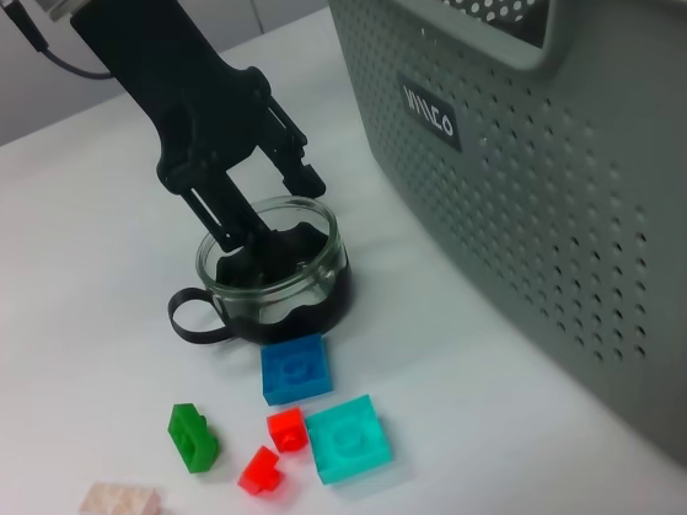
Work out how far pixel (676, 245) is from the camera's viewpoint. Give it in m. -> Approx. 0.212m.
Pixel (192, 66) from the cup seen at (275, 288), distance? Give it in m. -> Approx. 0.109m.
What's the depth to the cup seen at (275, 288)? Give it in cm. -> Approx. 35.9cm.
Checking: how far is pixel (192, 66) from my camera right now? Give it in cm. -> Approx. 33.7cm.
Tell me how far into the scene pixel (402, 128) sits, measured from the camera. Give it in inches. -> Approx. 14.7in.
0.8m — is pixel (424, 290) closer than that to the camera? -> Yes.
